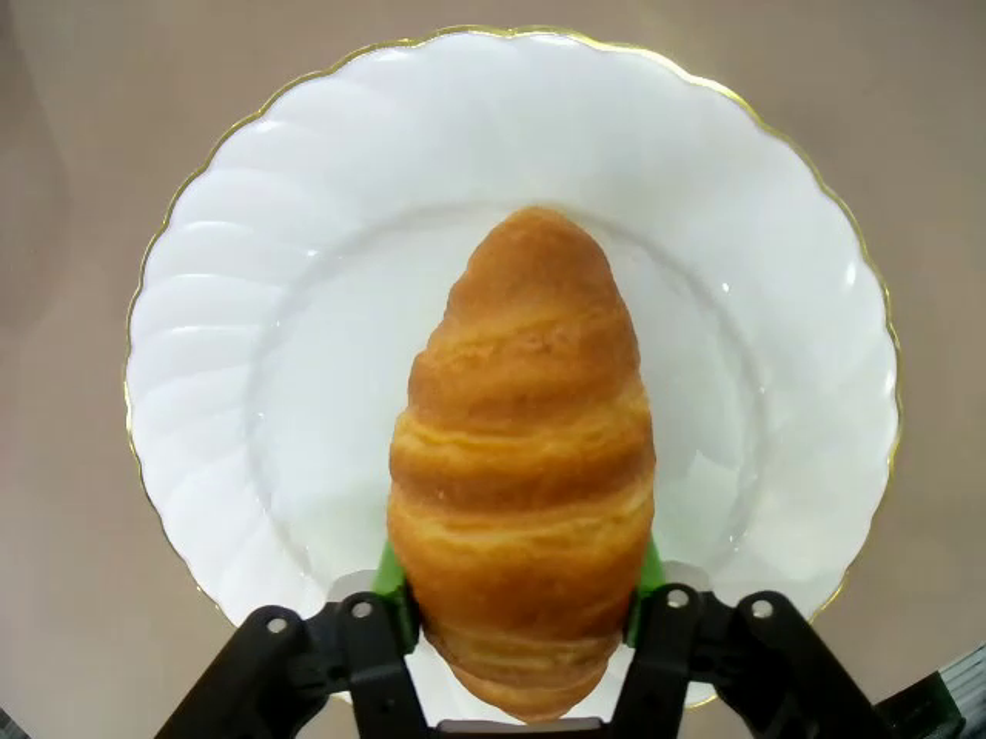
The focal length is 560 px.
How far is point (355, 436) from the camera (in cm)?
14.6
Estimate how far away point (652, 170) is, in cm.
11.0
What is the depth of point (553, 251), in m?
0.106
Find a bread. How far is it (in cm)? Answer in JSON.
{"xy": [521, 504], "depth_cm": 10.7}
